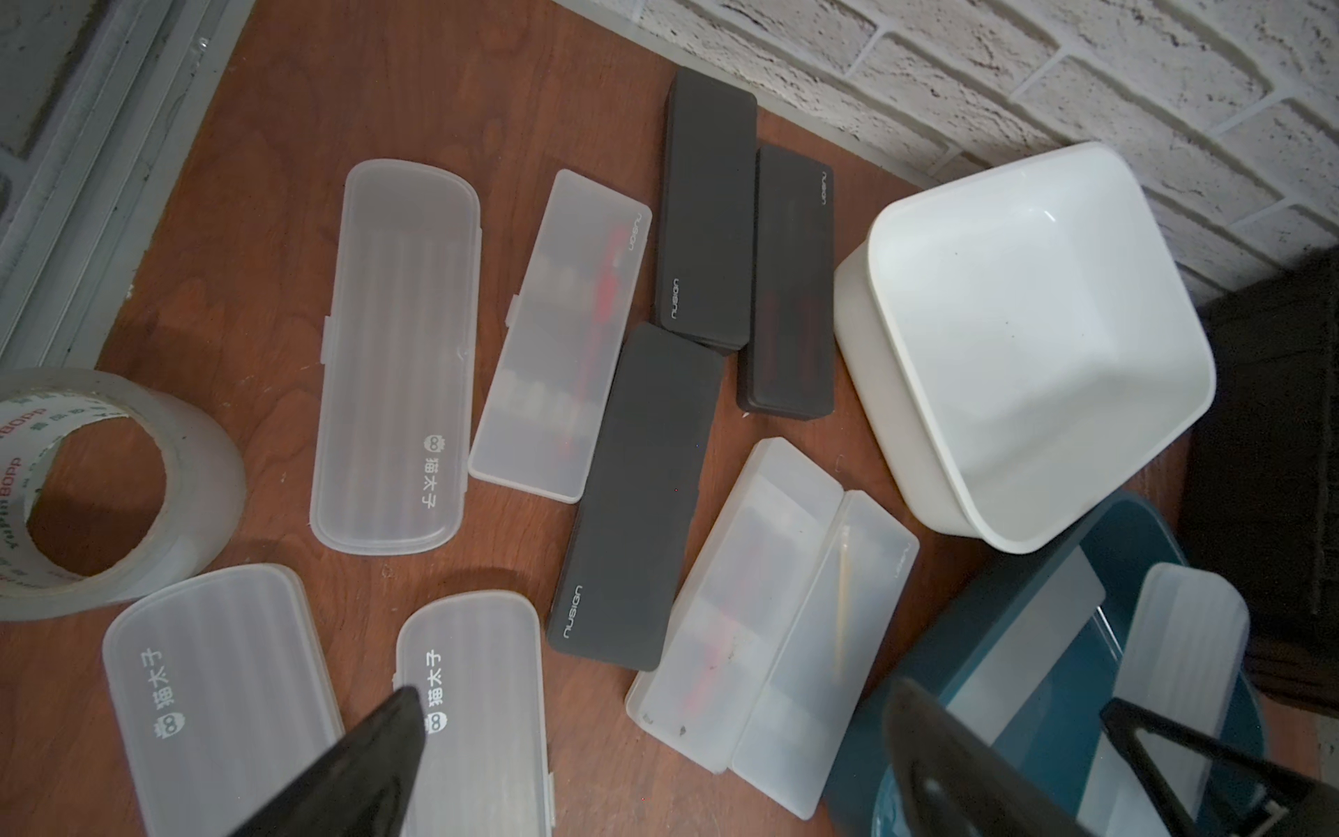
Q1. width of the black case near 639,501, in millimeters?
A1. 72 millimeters

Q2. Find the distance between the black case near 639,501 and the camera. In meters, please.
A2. 0.293 meters

